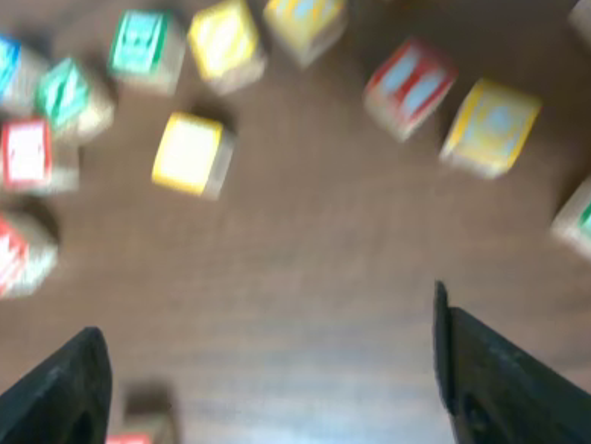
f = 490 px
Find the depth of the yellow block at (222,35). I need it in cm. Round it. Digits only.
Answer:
26
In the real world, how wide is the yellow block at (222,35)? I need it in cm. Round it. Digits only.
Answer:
3
